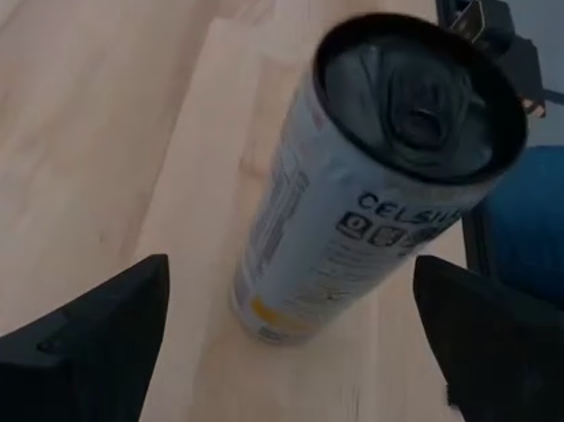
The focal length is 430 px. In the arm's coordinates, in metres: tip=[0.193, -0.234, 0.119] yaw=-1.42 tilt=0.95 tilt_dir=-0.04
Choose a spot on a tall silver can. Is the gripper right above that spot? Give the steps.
Tall silver can: pixel (402, 137)
Where the gripper would land: (216, 378)
Gap right in the image ≈ 0.020 m
Gap up in the image ≈ 0.029 m
Image right, in the arm's axes = (cos(yaw), sin(yaw)) = (cos(-1.42), sin(-1.42)) = (0.150, -0.989)
Image up, in the arm's axes = (-sin(yaw), cos(yaw)) = (0.989, 0.150)
Move = gap right × image right + gap up × image up = 0.020 × (0.150, -0.989) + 0.029 × (0.989, 0.150) = (0.032, -0.015) m
Target = tip + move = (0.193, -0.234) + (0.032, -0.015) = (0.225, -0.249) m
Length of the move = √(0.032² + (-0.015)²) = 0.035 m
Lined up (within 0.02 m)? 0.035 ≥ 0.02, so no
